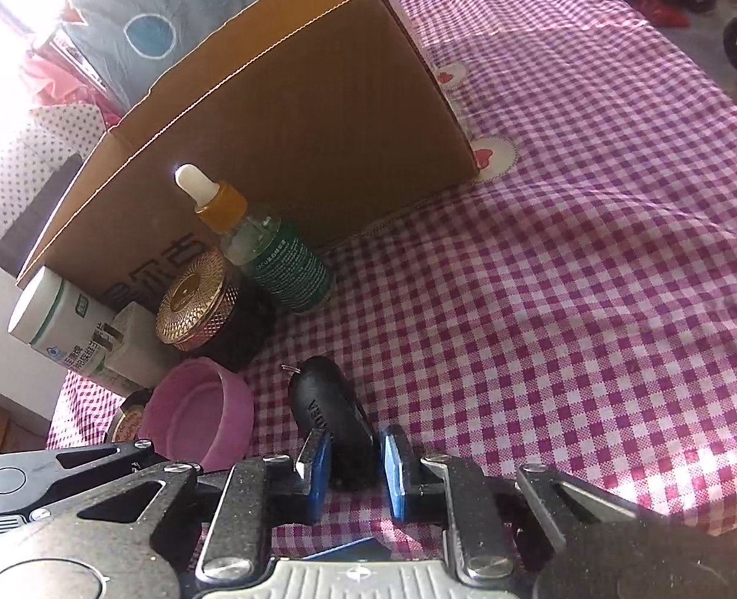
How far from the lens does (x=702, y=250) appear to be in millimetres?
129

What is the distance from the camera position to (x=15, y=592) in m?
0.04

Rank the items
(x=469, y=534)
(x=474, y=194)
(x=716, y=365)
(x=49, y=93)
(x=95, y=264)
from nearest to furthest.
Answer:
(x=469, y=534) < (x=716, y=365) < (x=474, y=194) < (x=95, y=264) < (x=49, y=93)

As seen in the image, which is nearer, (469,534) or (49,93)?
(469,534)

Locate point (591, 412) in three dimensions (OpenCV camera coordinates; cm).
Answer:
(7.2, 3.5, 12.8)

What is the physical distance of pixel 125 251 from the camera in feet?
0.78

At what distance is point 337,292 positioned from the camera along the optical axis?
0.727ft

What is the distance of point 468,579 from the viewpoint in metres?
0.05

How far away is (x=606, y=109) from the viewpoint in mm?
192

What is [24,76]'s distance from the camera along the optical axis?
1274 mm

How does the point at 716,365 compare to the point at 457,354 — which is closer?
the point at 716,365

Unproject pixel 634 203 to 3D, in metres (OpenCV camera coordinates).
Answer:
(0.104, -0.039, 0.152)

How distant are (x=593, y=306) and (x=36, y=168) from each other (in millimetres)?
1353

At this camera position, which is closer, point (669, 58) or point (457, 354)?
point (457, 354)

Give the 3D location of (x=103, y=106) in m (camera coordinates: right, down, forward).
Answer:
(-1.093, -0.829, 1.517)

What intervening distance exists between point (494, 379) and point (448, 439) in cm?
2.7

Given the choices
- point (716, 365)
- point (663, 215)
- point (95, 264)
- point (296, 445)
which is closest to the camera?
point (716, 365)

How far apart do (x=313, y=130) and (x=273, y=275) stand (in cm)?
6.8

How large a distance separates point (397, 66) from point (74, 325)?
23.0cm

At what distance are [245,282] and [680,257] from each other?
0.20m

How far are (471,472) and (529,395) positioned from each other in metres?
0.07

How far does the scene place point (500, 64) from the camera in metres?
0.26

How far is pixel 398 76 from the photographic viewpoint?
0.17 m
